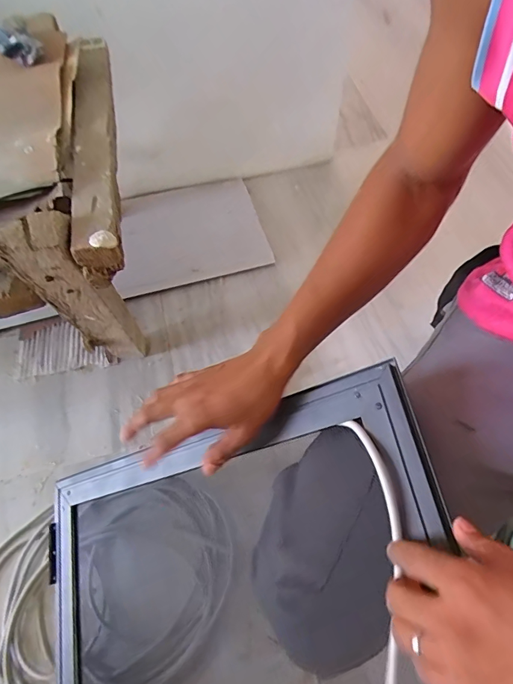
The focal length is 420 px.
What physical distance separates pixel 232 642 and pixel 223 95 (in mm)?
936

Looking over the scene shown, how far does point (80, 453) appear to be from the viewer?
0.676 metres

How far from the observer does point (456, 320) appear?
1.522 ft

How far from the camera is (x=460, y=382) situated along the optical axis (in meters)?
0.396

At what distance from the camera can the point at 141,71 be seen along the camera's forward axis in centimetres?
75.7

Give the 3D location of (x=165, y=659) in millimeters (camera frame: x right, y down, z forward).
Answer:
(-116, 406, 540)

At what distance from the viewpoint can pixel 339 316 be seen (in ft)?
1.348

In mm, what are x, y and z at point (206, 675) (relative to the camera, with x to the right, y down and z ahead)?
(-63, 421, 533)

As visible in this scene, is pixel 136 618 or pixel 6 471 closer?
pixel 136 618

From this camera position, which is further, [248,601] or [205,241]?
[205,241]

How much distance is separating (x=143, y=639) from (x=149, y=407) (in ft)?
1.162

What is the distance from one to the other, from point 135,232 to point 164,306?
18.6 centimetres

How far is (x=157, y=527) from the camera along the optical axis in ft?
2.003

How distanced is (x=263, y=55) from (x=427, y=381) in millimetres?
837

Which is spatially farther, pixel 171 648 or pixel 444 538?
pixel 171 648

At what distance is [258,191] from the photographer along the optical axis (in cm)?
95.0

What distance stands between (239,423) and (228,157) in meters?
0.743

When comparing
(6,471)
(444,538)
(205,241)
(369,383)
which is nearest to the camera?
(444,538)

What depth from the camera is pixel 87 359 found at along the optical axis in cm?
74.5

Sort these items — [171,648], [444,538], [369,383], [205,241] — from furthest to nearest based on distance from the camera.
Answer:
[205,241]
[171,648]
[369,383]
[444,538]

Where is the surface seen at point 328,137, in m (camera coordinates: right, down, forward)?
(0.176, -0.501, 1.035)

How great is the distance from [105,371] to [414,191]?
57.4 cm

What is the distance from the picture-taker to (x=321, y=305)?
1.309ft
